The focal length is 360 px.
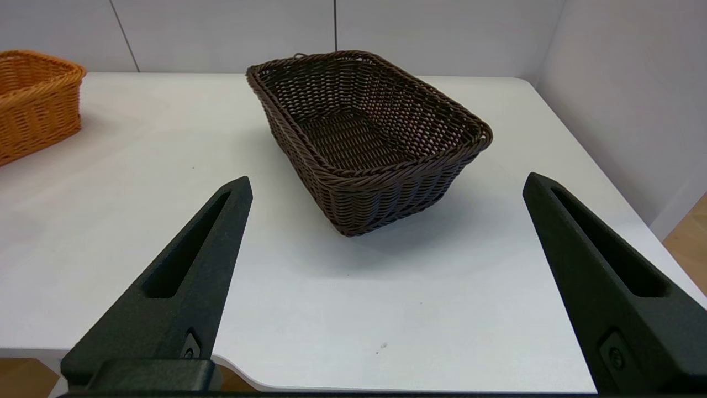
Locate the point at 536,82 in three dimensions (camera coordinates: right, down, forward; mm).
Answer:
(446, -269, 710)

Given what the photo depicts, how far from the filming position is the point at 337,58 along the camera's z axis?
1.783 ft

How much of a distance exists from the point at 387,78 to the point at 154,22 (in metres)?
0.496

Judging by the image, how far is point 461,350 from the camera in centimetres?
30.0

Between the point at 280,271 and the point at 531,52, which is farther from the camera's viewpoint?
the point at 531,52

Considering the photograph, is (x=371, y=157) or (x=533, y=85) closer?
(x=371, y=157)

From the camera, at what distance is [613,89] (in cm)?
50.2

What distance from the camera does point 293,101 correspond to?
1.779 feet

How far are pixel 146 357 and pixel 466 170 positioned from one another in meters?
0.491

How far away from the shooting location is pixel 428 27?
2.154ft

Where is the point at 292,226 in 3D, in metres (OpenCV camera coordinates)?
(-0.033, 0.018, 0.414)

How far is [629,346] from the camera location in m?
0.073

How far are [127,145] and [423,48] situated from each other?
0.566m

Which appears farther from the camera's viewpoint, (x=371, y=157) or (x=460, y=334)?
(x=371, y=157)

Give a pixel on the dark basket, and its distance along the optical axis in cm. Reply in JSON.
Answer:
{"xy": [364, 139], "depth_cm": 52.4}

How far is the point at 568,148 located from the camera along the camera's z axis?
0.524 metres

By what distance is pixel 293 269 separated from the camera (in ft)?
1.211

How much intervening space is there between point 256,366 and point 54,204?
365 millimetres
